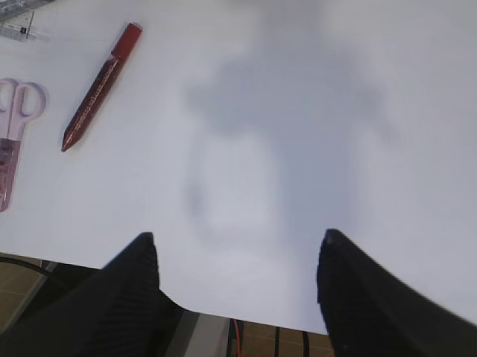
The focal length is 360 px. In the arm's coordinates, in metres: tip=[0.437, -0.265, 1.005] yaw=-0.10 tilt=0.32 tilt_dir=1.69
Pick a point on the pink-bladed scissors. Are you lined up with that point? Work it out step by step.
Pink-bladed scissors: at (13, 118)
Going straight down, the gripper lands at: (248, 166)
Gap right in the image ~ -0.215 m
Gap up in the image ~ 0.043 m
Image right, in the arm's axes = (cos(yaw), sin(yaw)) = (cos(-0.10), sin(-0.10)) = (0.995, -0.100)
Image up, in the arm's axes = (-sin(yaw), cos(yaw)) = (0.100, 0.995)
Move = gap right * image right + gap up * image up = -0.215 * (0.995, -0.100) + 0.043 * (0.100, 0.995) = (-0.210, 0.064) m
Goal = tip + move = (0.437, -0.265) + (-0.210, 0.064) = (0.227, -0.201) m
Distance to move = sqrt((-0.210)**2 + 0.064**2) = 0.220 m
Lined up (within 0.02 m)? 0.220 >= 0.02, so no
